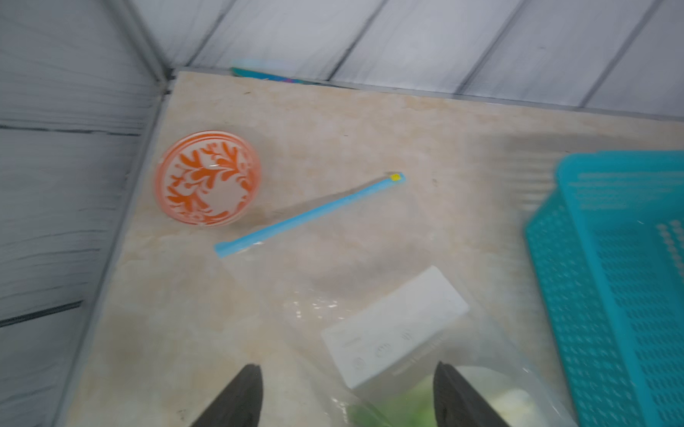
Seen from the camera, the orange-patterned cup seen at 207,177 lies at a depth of thirty-three centimetres.
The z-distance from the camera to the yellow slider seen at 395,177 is thirty-seven centimetres.
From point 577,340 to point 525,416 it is ten centimetres.
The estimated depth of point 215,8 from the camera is thirty-six centimetres.
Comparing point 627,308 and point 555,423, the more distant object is point 627,308.
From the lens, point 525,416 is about twenty-seven centimetres away.
